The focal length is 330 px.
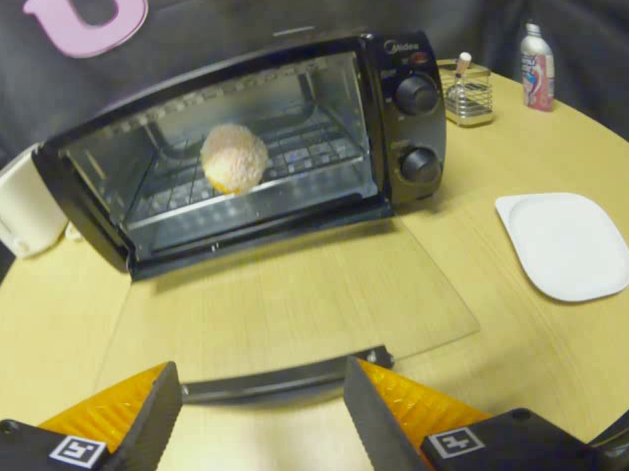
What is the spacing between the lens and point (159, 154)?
40.0 centimetres

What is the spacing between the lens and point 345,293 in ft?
0.851

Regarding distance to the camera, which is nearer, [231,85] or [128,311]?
[231,85]

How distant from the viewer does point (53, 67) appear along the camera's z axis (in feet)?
1.542

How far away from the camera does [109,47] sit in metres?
0.488

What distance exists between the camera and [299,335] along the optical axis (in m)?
0.235

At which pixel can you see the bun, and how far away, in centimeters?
(232, 157), 24.4 centimeters

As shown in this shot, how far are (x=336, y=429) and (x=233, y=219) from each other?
22.3 cm

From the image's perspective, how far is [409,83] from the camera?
209 mm

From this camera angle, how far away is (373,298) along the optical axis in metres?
0.251

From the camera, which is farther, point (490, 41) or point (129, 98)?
point (490, 41)

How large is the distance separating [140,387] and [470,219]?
310 millimetres

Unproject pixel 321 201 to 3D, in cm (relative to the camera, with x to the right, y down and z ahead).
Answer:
(0.7, -3.6, 30.5)

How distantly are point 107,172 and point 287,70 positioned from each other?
193mm

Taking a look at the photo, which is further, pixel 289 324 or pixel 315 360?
pixel 289 324

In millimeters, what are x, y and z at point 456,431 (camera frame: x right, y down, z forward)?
(44, 63, 71)

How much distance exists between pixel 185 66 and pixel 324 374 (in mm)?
700

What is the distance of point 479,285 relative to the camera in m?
0.241
